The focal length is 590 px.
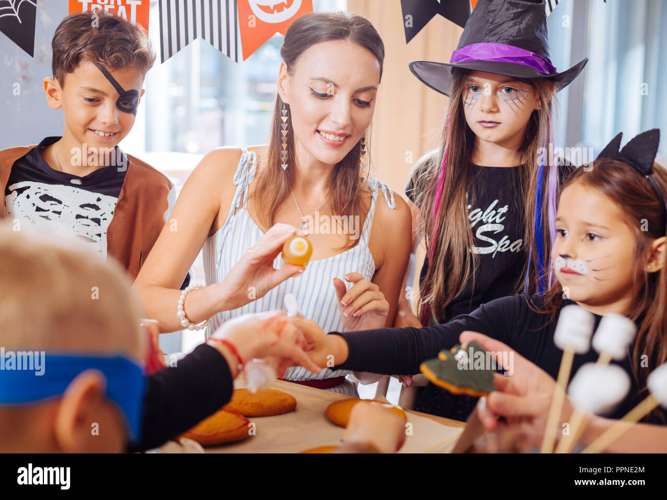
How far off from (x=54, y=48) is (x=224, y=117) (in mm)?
1737

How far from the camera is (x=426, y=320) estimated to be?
1409 millimetres

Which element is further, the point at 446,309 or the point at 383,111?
the point at 383,111

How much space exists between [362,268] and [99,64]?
77cm

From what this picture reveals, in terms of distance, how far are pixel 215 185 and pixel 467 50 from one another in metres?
0.65

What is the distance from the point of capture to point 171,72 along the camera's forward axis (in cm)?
318

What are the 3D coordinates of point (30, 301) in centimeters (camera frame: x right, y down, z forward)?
(-25, 4, 48)

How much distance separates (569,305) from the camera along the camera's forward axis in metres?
1.07

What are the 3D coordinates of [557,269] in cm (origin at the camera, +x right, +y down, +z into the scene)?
(38, 3, 100)

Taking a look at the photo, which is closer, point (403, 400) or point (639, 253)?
point (639, 253)

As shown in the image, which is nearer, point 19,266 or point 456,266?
point 19,266

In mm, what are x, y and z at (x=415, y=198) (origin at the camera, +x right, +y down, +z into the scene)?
(206, -129, 1478)

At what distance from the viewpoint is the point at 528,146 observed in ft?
4.49

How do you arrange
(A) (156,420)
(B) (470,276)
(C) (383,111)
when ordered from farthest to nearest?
(C) (383,111) > (B) (470,276) > (A) (156,420)

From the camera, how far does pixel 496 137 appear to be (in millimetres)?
1288

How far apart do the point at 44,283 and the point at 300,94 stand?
3.08 feet

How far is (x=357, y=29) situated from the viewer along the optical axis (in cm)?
132

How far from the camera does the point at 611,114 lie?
2.70 metres

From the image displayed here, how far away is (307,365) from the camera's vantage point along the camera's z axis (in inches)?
34.8

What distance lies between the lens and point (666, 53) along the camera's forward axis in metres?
2.49

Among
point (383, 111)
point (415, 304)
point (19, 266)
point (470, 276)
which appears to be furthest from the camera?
point (383, 111)

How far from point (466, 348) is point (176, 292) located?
0.68 metres

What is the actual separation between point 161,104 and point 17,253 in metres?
2.99
